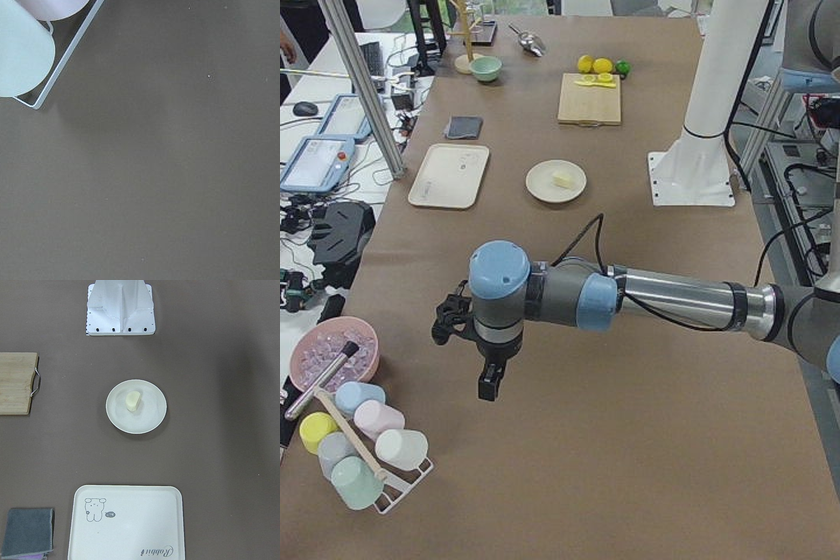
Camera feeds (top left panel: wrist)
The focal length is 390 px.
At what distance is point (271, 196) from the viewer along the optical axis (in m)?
0.395

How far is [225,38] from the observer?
415mm

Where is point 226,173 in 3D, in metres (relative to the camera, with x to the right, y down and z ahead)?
(0.090, 0.035, 0.401)

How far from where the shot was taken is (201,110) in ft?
1.345

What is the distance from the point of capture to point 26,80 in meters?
0.327

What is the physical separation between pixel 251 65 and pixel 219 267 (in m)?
0.211

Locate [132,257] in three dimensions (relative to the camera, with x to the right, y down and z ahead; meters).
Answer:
(-0.008, 0.121, 0.401)

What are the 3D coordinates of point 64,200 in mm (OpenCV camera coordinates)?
(-80, 64, 413)

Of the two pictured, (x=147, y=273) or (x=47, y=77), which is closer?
(x=147, y=273)

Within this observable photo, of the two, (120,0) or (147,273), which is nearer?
(147,273)

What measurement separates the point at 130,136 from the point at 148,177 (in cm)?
4.7

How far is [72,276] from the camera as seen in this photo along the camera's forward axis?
15.91 inches

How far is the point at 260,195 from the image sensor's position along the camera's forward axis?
396mm

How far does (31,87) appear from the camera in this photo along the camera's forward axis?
335 millimetres

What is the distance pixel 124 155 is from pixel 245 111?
13.4cm

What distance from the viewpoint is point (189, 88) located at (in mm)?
413

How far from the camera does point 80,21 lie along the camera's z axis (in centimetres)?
43.0

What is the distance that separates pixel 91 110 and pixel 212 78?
0.134 meters

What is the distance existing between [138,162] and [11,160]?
0.138 meters

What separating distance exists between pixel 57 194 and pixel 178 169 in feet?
0.430
